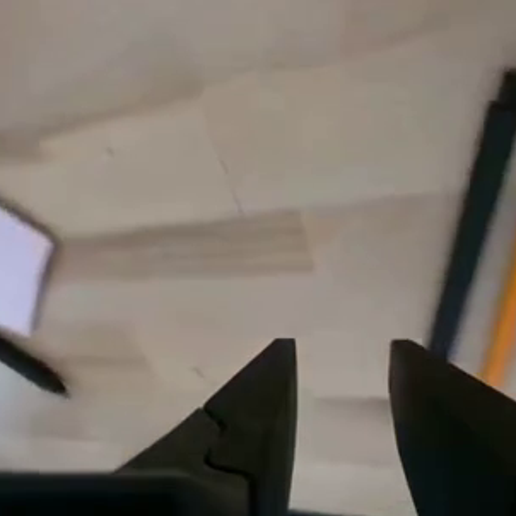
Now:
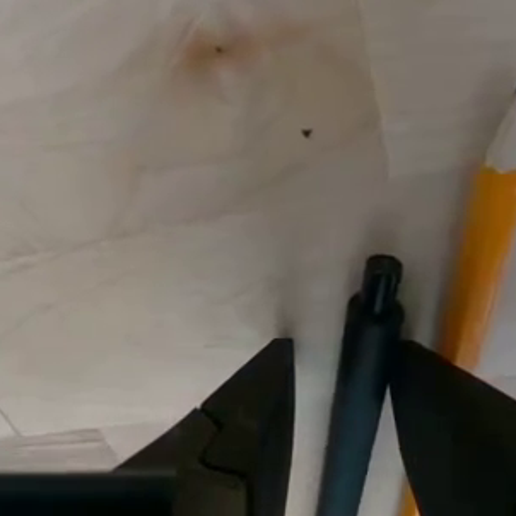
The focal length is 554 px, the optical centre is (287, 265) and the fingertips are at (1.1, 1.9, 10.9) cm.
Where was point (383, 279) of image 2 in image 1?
[511, 79]
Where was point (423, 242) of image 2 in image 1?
out of view
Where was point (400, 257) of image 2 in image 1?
out of view
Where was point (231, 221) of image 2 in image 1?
[412, 42]
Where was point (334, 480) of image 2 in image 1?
[461, 247]
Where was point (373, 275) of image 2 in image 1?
[505, 77]
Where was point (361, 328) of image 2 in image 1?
[496, 121]
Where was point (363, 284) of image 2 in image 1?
[499, 89]
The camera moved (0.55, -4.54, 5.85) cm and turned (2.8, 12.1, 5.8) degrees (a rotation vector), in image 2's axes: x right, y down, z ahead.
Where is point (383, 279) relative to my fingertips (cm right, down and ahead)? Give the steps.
Match in image 1: (511, 79)
Lens distortion: small
Without the rotation = (511, 79) rotated by (-2.8, -12.1, -5.8) degrees = (365, 104)
Disparity in y = 104 - 279 = -175 px
Pixels from centre = 104 - 265 = -161 px
Depth = (focal length · move down - pixels from centre · move ahead) / disparity = (554 · (-4.54) - (-161) · 5.85) / (-175) = (-2515.16 - (-941.85)) / (-175) = -1573.31 / (-175) = 9.0 cm
Right of the camera = (x - centre x) · depth / focal length = (383 - 287) · 9.0 / 554 = 1.6 cm
Down from the camera = (y - centre y) · depth / focal length = (279 - 265) · 9.0 / 554 = 0.2 cm
Offset = (right, down, depth) - fingertips = (1.6, 0.2, 9.0) - (1.1, 1.9, 10.9) = (0.5, -1.7, -1.9) cm
Between the fingers? no
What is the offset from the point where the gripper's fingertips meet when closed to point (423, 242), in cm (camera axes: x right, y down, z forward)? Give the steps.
Match in image 1: out of view, so can't triangulate
Depth ≈ 9.0 cm
Right of the camera = (x - centre x) · depth / focal length = (423 - 287) · 9.0 / 554 = 2.2 cm
Down from the camera = (y - centre y) · depth / focal length = (242 - 265) · 9.0 / 554 = -0.4 cm
Offset = (right, down, depth) - fingertips = (2.2, -0.4, 9.0) - (1.1, 1.9, 10.9) = (1.1, -2.3, -1.9) cm
Between the fingers? no
